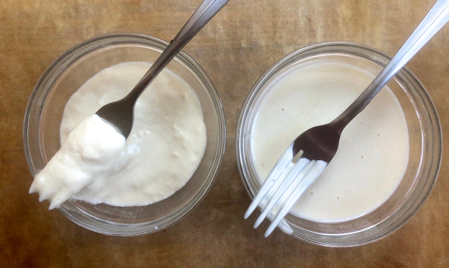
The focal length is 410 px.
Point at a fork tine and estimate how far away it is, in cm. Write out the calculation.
Position in the image: (298, 192)
Opposite edges: (264, 235), (323, 161)
Size in pixels = sqrt((323 - 264)**2 + (235 - 161)**2) = 95 px
Actual size ~ 4.9 cm
Distance = focal length * actual size / size in pixels = 410 * 4.9 / 95 = 21.1 cm
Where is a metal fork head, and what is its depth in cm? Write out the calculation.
Position in the image: (295, 172)
Opposite edges: (254, 227), (334, 124)
Size in pixels = sqrt((334 - 254)**2 + (227 - 124)**2) = 130 px
Actual size ~ 6.8 cm
Distance = focal length * actual size / size in pixels = 410 * 6.8 / 130 = 21.4 cm
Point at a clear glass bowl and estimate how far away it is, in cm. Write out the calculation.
Position in the image: (417, 155)
Opposite edges: (286, 56), (411, 215)
Size in pixels = sqrt((411 - 286)**2 + (215 - 56)**2) = 202 px
Actual size ~ 11.4 cm
Distance = focal length * actual size / size in pixels = 410 * 11.4 / 202 = 23.1 cm
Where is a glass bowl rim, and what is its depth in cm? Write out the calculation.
Position in the image: (317, 52)
Opposite edges: (254, 83), (434, 183)
Size in pixels = sqrt((434 - 254)**2 + (183 - 83)**2) = 206 px
Actual size ~ 11.2 cm
Distance = focal length * actual size / size in pixels = 410 * 11.2 / 206 = 22.3 cm
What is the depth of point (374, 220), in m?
0.24
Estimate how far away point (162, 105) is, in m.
0.23
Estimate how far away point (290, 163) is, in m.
0.21
